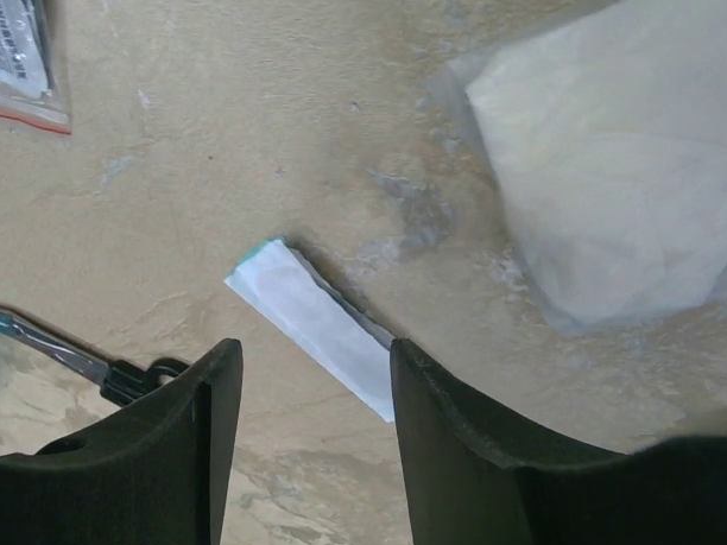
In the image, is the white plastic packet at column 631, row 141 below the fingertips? No.
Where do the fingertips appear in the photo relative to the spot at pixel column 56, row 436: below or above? The fingertips appear above the spot at pixel column 56, row 436 in the photo.
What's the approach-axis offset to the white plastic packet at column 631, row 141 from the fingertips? I'd say 0.020 m.
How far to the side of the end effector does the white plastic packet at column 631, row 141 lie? 0.074 m right, approximately.
